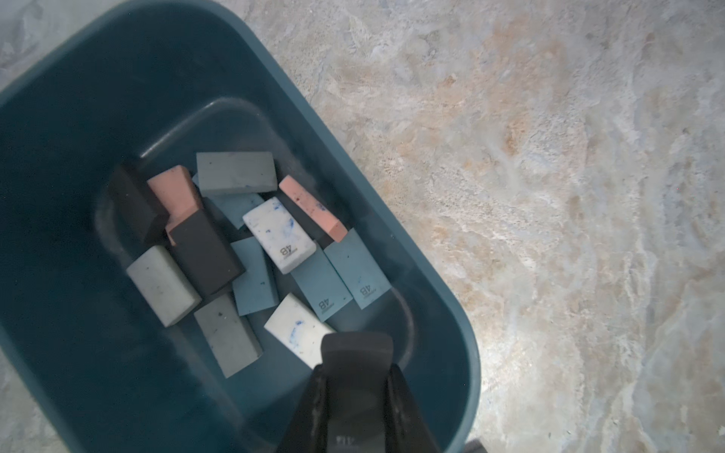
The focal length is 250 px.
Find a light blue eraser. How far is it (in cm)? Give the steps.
Position in the image: (356, 266)
Edge pixels: (341, 278), (373, 258)
Size in pixels = √((373 − 341)² + (278 − 258)²) = 38 px
Actual size ≈ 2.3 cm
Distance from the camera = focal length × actual size ÷ size in pixels = 250 × 2.3 ÷ 38 = 15.1 cm
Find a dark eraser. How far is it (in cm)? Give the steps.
Position in the image: (142, 211)
Edge pixels: (120, 215), (153, 192)
Size in pixels = √((153 − 120)² + (215 − 192)²) = 40 px
Actual size ≈ 2.5 cm
Distance from the camera = focal length × actual size ÷ size in pixels = 250 × 2.5 ÷ 40 = 15.6 cm
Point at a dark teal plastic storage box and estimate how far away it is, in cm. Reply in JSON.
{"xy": [164, 83], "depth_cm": 15.1}
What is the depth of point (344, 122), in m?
0.183
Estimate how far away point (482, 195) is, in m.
0.181
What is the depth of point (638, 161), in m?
0.184
